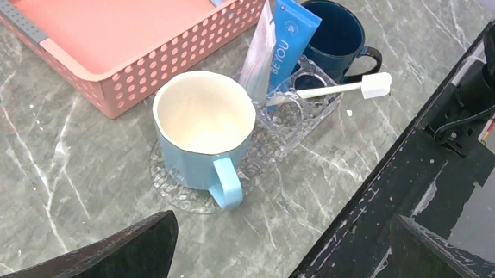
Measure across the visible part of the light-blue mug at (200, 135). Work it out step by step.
Physical size ≈ 10.9 cm
Opposite edges: (192, 187), (210, 72)
Apparent size = √((210 - 192)² + (187 - 72)²) = 116 px
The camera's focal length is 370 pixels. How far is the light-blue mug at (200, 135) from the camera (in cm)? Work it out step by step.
Distance from the camera = focal length · physical size / apparent size = 370 · 10.9 / 116 = 34.8 cm
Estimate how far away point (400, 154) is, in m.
0.497
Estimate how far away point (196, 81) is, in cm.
32.7
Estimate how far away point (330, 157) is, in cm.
46.6
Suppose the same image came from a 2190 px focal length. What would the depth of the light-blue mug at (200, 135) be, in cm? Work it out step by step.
Distance from the camera = focal length · physical size / apparent size = 2190 · 10.9 / 116 = 205.8 cm
